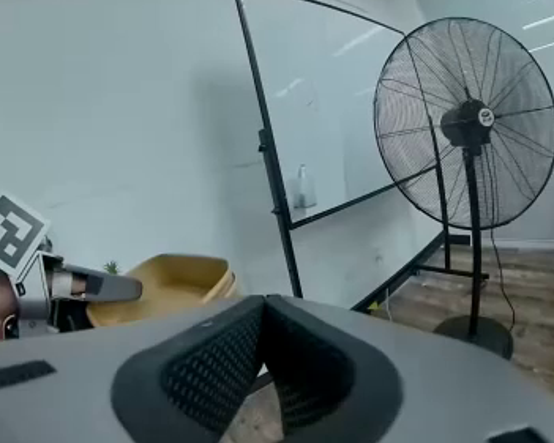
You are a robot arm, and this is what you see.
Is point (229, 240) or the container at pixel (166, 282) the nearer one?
container at pixel (166, 282)
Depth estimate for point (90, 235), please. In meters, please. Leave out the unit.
0.721
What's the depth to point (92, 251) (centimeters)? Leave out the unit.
72.8
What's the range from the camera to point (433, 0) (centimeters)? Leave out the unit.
132.1
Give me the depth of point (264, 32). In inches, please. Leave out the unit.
26.6
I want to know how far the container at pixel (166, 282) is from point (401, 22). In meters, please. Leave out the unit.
2.702
